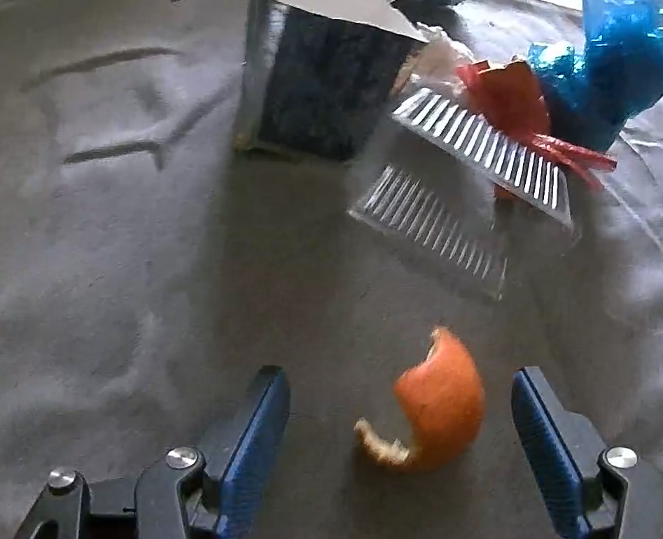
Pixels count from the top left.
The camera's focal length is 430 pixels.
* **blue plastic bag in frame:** 1
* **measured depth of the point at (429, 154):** 20.0cm
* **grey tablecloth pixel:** (49, 238)
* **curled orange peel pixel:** (444, 413)
